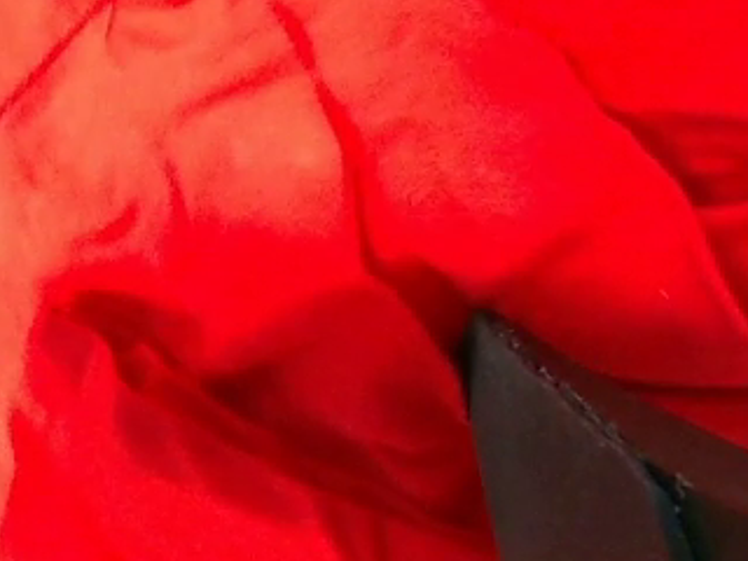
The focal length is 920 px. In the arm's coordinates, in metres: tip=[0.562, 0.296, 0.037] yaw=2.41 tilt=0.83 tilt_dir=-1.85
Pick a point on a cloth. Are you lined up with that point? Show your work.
Cloth: pixel (82, 50)
Spot straight below the gripper: (219, 330)
Error right in the image ≈ -0.027 m
Error up in the image ≈ 0.045 m
Image right, in the arm's axes = (cos(yaw), sin(yaw)) = (cos(2.41), sin(2.41)) = (-0.744, 0.668)
Image up, in the arm's axes = (-sin(yaw), cos(yaw)) = (-0.668, -0.744)
Move = error right × image right + error up × image up = -0.027 × (-0.744, 0.668) + 0.045 × (-0.668, -0.744) = (-0.010, -0.052) m
Target = tip + move = (0.562, 0.296) + (-0.010, -0.052) = (0.552, 0.244) m
Length of the move = √((-0.010)² + (-0.052)²) = 0.053 m
Lined up (within 0.02 m)? 0.053 ≥ 0.02, so no
